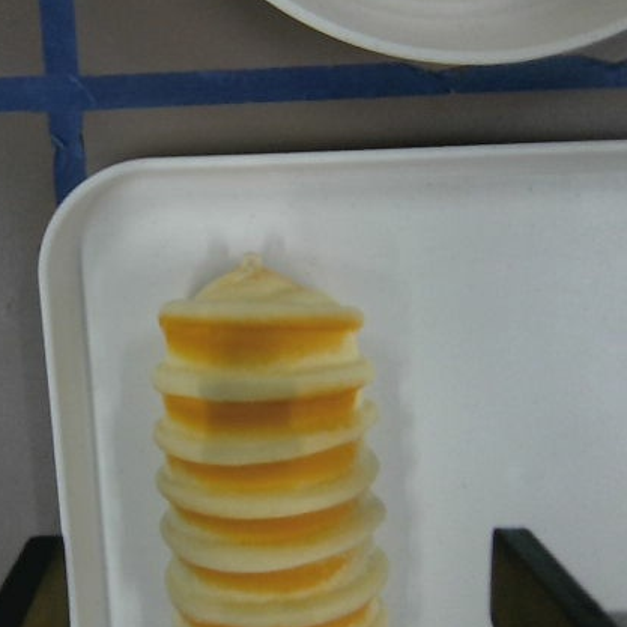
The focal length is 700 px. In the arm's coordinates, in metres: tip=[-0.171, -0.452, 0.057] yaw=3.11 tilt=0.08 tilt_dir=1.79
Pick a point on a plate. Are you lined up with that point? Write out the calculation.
Plate: at (522, 280)
Going straight down, the gripper lands at: (266, 497)
Offset right in the image: about 0.084 m
Offset up in the image: about 0.052 m
Image right, in the arm's axes = (cos(yaw), sin(yaw)) = (cos(3.11), sin(3.11)) = (-1.000, 0.032)
Image up, in the arm's axes = (-sin(yaw), cos(yaw)) = (-0.032, -1.000)
Move = offset right * image right + offset up * image up = 0.084 * (-1.000, 0.032) + 0.052 * (-0.032, -1.000) = (-0.086, -0.049) m
Target = tip + move = (-0.171, -0.452) + (-0.086, -0.049) = (-0.257, -0.501) m
Length of the move = sqrt((-0.086)^2 + (-0.049)^2) = 0.099 m
Lined up (within 0.02 m)? 0.099 >= 0.02, so no
